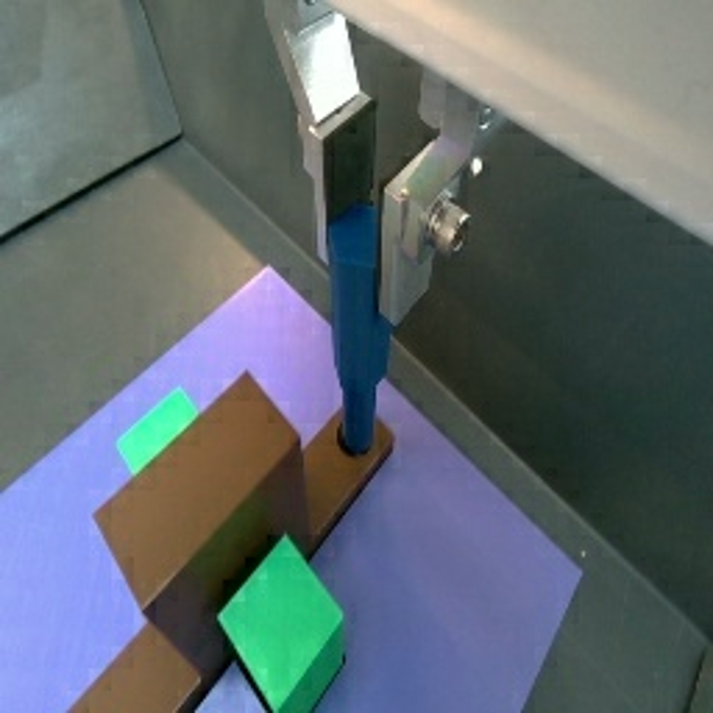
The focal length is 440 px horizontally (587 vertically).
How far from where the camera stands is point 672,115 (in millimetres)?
55

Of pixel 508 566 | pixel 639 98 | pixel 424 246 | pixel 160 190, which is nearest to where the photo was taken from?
pixel 639 98

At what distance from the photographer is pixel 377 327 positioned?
0.164m

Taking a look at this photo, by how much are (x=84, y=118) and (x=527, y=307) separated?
1.389ft

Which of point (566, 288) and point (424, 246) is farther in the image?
point (566, 288)

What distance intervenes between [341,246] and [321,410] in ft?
0.361

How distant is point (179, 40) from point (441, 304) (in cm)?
32.7

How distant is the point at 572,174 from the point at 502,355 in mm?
93

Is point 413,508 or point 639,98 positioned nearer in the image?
point 639,98

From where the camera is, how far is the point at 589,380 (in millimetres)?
251

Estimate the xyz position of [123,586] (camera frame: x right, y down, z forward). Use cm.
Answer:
(-10.3, 7.9, 19.8)

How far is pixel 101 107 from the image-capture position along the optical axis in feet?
1.393

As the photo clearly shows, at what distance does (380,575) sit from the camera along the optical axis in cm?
20.3

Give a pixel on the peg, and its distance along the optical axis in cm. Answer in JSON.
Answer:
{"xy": [357, 335], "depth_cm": 16.5}

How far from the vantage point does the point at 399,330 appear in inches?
13.36

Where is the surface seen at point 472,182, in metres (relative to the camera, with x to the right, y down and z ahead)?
(0.076, -0.080, 0.267)

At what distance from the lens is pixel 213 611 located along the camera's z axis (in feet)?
0.499

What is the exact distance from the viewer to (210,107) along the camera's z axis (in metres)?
0.417
